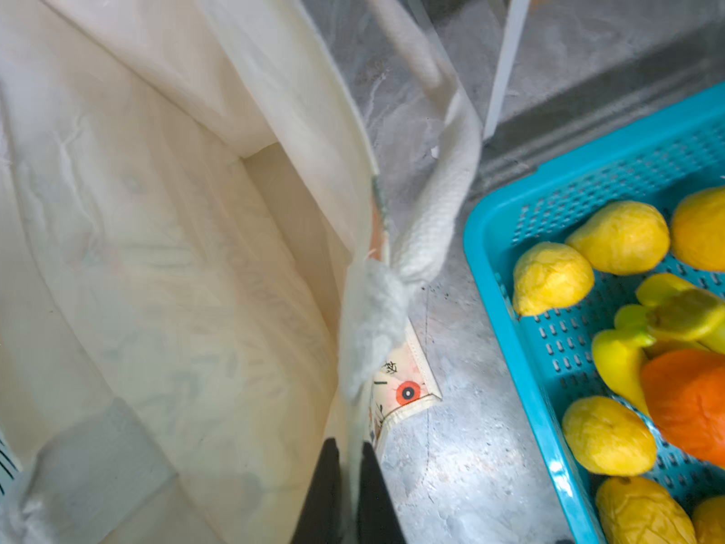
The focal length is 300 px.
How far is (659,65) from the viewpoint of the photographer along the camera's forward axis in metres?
0.299

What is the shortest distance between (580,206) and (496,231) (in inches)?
2.98

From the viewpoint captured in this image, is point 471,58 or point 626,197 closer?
point 626,197

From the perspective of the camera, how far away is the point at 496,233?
0.252 metres

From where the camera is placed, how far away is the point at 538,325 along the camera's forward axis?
0.302 metres

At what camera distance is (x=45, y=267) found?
0.171m

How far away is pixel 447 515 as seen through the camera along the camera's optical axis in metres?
0.312

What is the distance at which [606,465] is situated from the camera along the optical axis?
0.793ft

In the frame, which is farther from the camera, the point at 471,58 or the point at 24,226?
the point at 471,58

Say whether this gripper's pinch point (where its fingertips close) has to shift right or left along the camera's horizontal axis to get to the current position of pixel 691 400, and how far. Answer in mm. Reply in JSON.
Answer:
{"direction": "right", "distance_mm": 215}

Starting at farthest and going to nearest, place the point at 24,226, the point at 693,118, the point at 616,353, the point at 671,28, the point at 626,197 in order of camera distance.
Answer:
the point at 671,28
the point at 626,197
the point at 616,353
the point at 693,118
the point at 24,226

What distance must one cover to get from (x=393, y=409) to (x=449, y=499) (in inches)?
3.88

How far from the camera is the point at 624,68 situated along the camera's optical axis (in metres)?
0.305

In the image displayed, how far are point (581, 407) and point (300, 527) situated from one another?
288 mm

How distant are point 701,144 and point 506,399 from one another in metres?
0.232

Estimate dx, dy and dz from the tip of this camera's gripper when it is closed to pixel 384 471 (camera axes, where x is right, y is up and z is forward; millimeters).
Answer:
(30, -150, 238)

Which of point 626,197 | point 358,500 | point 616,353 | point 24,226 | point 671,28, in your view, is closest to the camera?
point 358,500

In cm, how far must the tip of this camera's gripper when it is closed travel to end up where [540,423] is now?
17.3

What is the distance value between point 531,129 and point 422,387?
10.56 inches

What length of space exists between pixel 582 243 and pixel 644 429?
0.141 meters

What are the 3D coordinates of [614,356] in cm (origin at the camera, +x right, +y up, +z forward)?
(19.5, -6.2, 24.8)

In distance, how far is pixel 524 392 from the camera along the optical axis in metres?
0.210

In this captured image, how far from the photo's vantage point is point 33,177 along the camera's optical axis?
6.47 inches

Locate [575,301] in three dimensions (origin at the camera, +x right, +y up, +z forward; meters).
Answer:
(0.175, -0.023, 0.263)

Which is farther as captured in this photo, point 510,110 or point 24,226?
point 510,110

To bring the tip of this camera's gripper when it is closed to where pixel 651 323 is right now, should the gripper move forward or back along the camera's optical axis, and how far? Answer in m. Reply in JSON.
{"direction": "forward", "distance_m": 0.113}

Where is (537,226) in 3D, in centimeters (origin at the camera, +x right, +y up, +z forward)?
(15.1, 3.7, 27.6)
